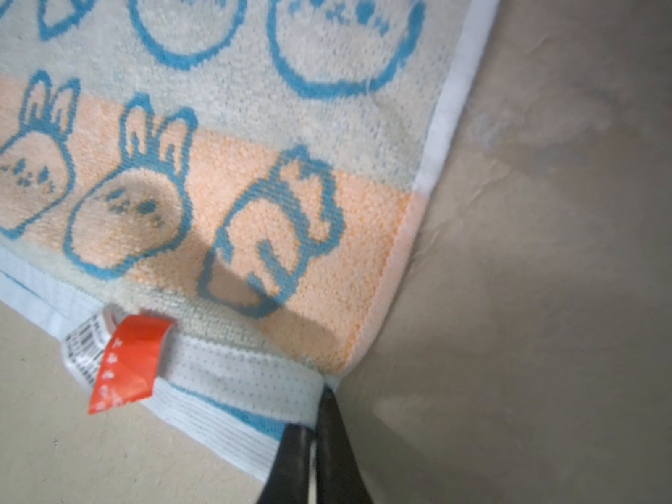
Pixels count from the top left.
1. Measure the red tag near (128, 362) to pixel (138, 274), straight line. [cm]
roughly 2.8 cm
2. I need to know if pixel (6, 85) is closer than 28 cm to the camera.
yes
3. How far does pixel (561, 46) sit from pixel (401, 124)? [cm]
roughly 4.5 cm
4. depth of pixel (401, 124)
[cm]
roughly 8.0 cm
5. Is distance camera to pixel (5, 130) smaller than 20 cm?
yes
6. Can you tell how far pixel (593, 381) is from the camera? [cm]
roughly 8.2 cm
